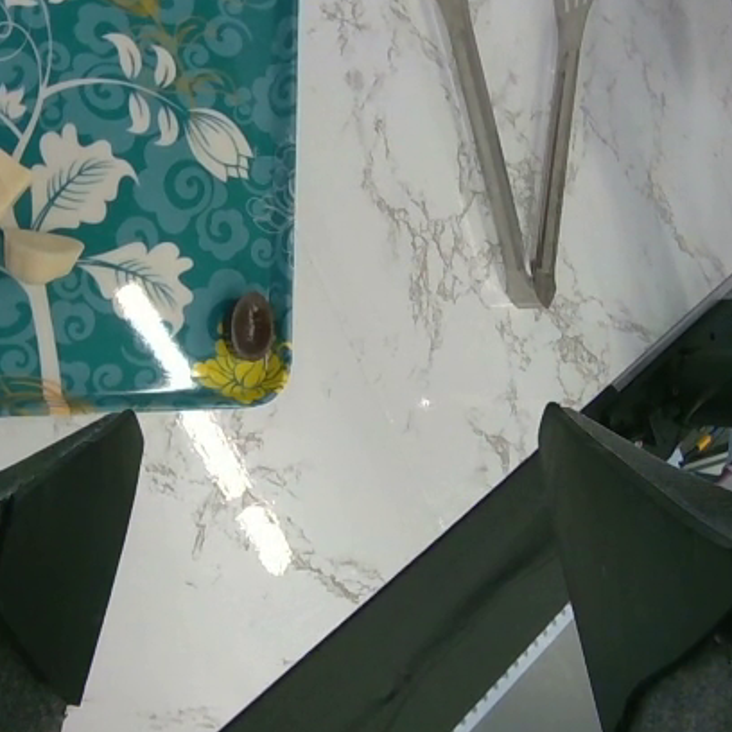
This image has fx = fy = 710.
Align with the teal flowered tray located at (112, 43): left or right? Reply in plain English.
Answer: The teal flowered tray located at (112, 43) lies to the gripper's left.
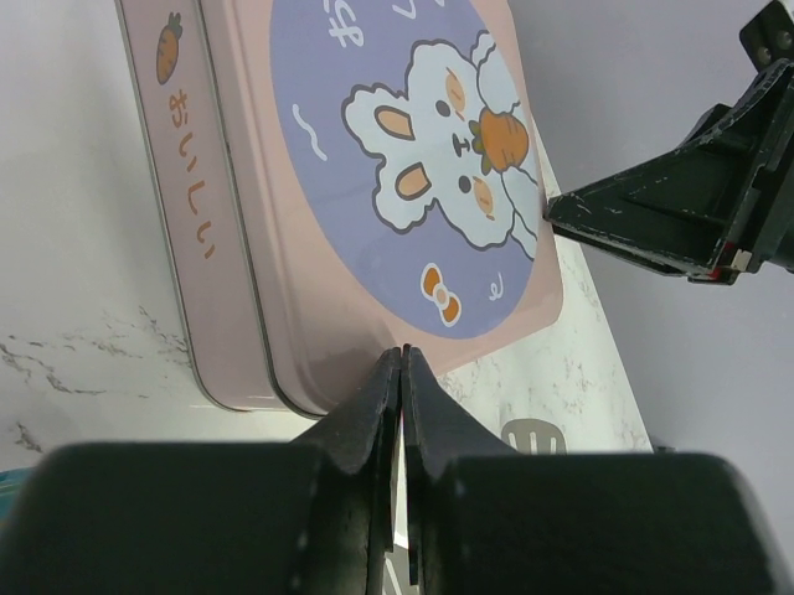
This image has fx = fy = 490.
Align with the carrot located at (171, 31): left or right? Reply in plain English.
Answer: The carrot located at (171, 31) lies to the gripper's left.
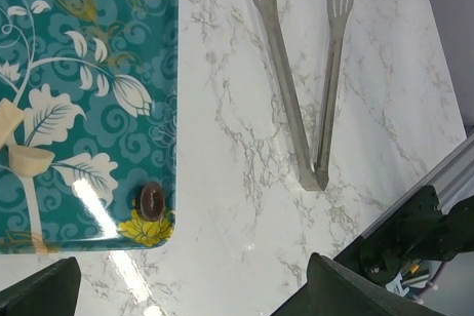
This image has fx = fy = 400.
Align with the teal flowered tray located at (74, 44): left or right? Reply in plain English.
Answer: The teal flowered tray located at (74, 44) lies to the gripper's left.
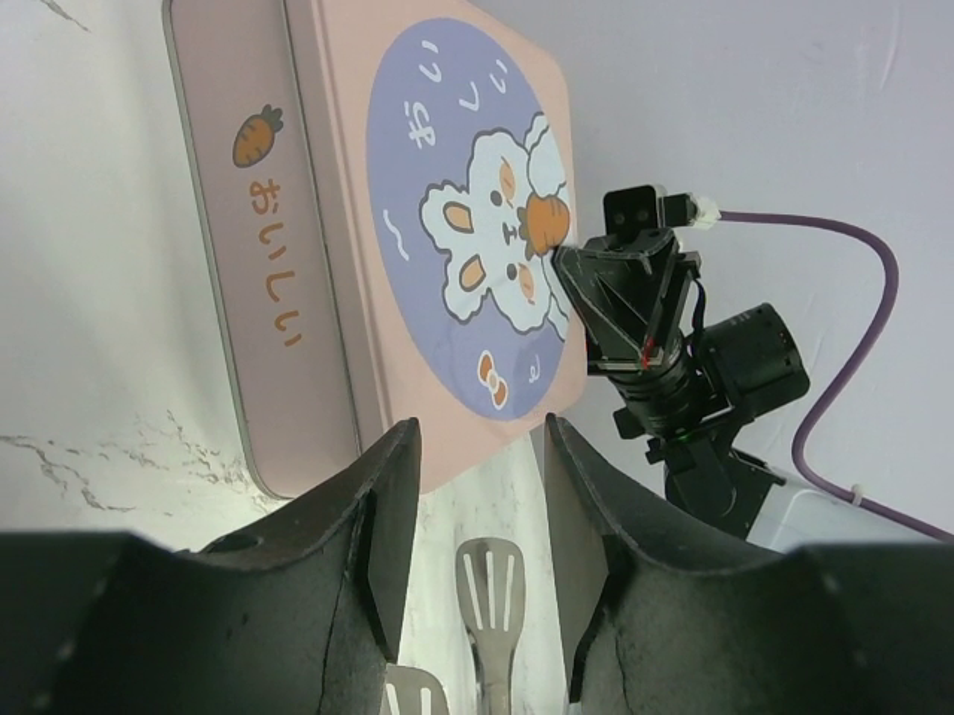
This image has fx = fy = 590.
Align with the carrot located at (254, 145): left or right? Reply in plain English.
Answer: The carrot located at (254, 145) lies to the gripper's left.
